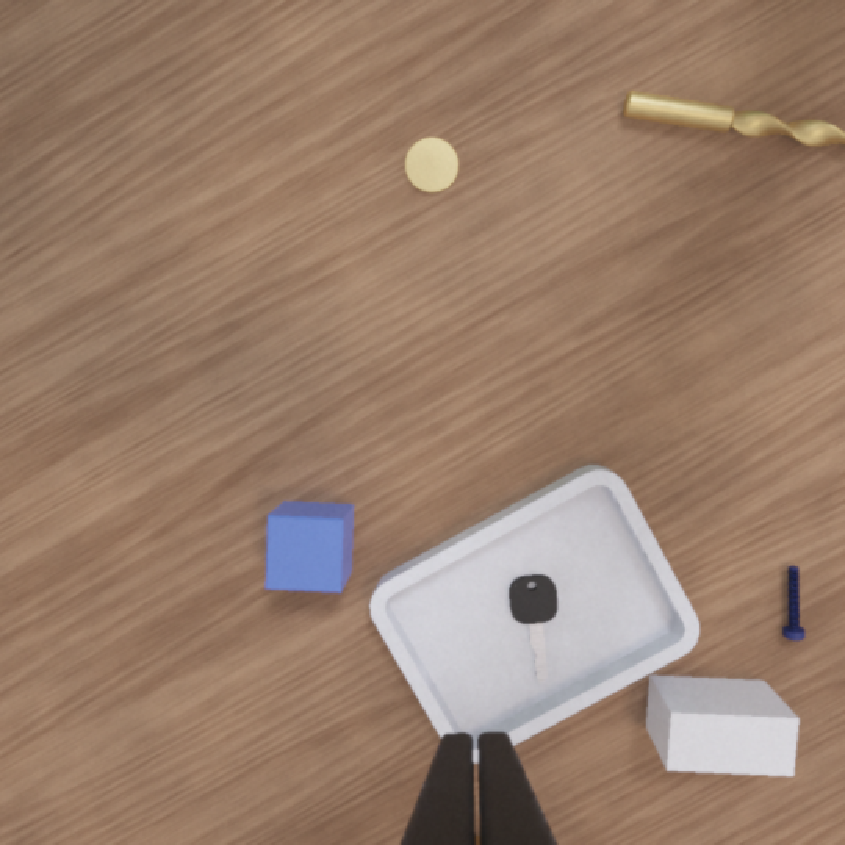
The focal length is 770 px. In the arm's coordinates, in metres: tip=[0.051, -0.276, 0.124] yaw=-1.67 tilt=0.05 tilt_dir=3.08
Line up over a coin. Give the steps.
Coin: at (432, 165)
Where the gripper would land: (470, 551)
Offset right in the picture ≈ -0.013 m
Offset up in the picture ≈ 0.167 m
Picture right, in the arm's axes = (cos(yaw), sin(yaw)) = (cos(-1.67), sin(-1.67)) = (-0.099, -0.995)
Picture up, in the arm's axes = (-sin(yaw), cos(yaw)) = (0.995, -0.099)
Move = offset right · picture right + offset up · picture up = -0.013 · (-0.099, -0.995) + 0.167 · (0.995, -0.099) = (0.167, -0.004) m
Target = tip + move = (0.051, -0.276) + (0.167, -0.004) = (0.218, -0.280) m
Distance to move = √(0.167² + (-0.004)²) = 0.167 m
Lined up before the move (within 0.02 m)? 0.167 ≥ 0.02, so no
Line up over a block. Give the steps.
Block: at (309, 546)
Where the gripper would land: (470, 551)
Offset right in the picture ≈ -0.067 m
Offset up in the picture ≈ 0.006 m
Picture right, in the arm's axes = (cos(yaw), sin(yaw)) = (cos(-1.67), sin(-1.67)) = (-0.099, -0.995)
Picture up, in the arm's axes = (-sin(yaw), cos(yaw)) = (0.995, -0.099)
Move = offset right · picture right + offset up · picture up = -0.067 · (-0.099, -0.995) + 0.006 · (0.995, -0.099) = (0.013, 0.066) m
Target = tip + move = (0.051, -0.276) + (0.013, 0.066) = (0.064, -0.210) m
Distance to move = √(0.013² + 0.066²) = 0.067 m
Lined up before the move (within 0.02 m)? 0.067 ≥ 0.02, so no
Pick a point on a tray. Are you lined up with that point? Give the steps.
Tray: at (587, 634)
Where the gripper would land: (470, 551)
Offset right in the picture ≈ 0.053 m
Offset up in the picture ≈ -0.044 m
Picture right, in the arm's axes = (cos(yaw), sin(yaw)) = (cos(-1.67), sin(-1.67)) = (-0.099, -0.995)
Picture up, in the arm's axes = (-sin(yaw), cos(yaw)) = (0.995, -0.099)
Move = offset right · picture right + offset up · picture up = 0.053 · (-0.099, -0.995) + (-0.044) · (0.995, -0.099) = (-0.049, -0.048) m
Target = tip + move = (0.051, -0.276) + (-0.049, -0.048) = (0.002, -0.324) m
Distance to move = √((-0.049)² + (-0.048)²) = 0.069 m
Lined up (within 0.02 m)? 0.069 ≥ 0.02, so no
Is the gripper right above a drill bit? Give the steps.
Drill bit: at (733, 119)
Where the gripper would land: (470, 551)
Offset right in the picture ≈ 0.115 m
Offset up in the picture ≈ 0.181 m
Picture right, in the arm's axes = (cos(yaw), sin(yaw)) = (cos(-1.67), sin(-1.67)) = (-0.099, -0.995)
Picture up, in the arm's axes = (-sin(yaw), cos(yaw)) = (0.995, -0.099)
Move = offset right · picture right + offset up · picture up = 0.115 · (-0.099, -0.995) + 0.181 · (0.995, -0.099) = (0.169, -0.132) m
Target = tip + move = (0.051, -0.276) + (0.169, -0.132) = (0.220, -0.408) m
Distance to move = √(0.169² + (-0.132)²) = 0.214 m
Lined up (within 0.02 m)? 0.214 ≥ 0.02, so no
